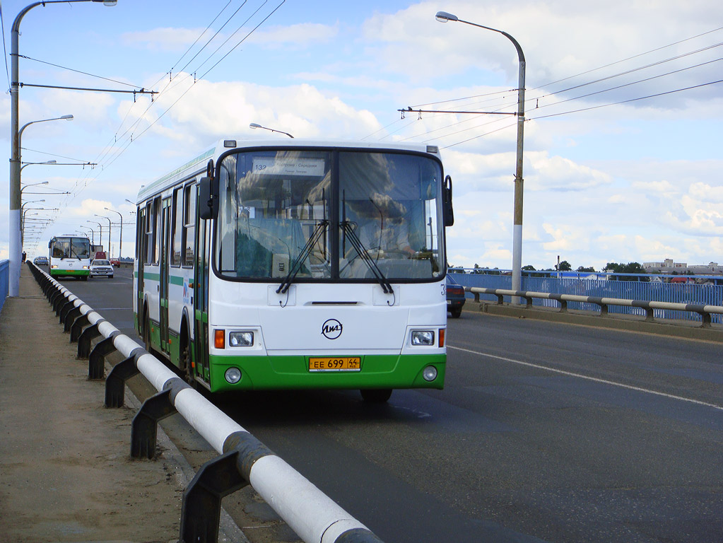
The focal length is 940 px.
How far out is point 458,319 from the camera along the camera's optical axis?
27.2m

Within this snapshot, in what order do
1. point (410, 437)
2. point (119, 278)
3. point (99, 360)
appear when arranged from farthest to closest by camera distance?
point (119, 278), point (99, 360), point (410, 437)

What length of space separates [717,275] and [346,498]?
20.0 metres

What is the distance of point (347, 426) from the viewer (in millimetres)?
9164

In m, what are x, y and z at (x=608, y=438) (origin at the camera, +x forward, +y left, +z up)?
(8.53, -2.25, -1.52)

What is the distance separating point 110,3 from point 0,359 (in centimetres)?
1645

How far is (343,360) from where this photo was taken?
895 cm

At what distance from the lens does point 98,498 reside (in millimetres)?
5891

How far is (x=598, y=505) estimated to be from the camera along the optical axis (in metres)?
6.10

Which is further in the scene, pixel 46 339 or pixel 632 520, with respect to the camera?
pixel 46 339

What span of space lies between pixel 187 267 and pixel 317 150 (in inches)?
93.3

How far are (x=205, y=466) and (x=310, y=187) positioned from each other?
4932 millimetres

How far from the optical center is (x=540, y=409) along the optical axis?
10227mm

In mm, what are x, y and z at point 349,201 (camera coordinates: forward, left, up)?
(9141, 117, 687)

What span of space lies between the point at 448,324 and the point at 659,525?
61.0ft

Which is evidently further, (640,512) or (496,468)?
(496,468)

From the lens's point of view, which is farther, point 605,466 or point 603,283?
point 603,283

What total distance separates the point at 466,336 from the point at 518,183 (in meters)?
10.9

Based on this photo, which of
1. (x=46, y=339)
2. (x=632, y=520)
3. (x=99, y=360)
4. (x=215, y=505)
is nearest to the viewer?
(x=215, y=505)

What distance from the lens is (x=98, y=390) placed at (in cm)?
1065

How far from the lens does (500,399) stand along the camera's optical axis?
11008 millimetres

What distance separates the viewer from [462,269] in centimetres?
3772

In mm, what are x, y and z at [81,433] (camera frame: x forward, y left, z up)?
(8062, 2412, -1392)
